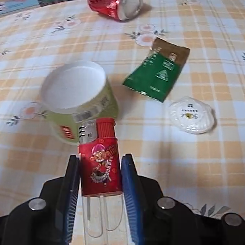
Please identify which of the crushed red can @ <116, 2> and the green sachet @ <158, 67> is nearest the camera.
green sachet
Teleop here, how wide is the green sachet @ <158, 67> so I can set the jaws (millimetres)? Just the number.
49
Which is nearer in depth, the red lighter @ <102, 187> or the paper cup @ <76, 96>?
red lighter
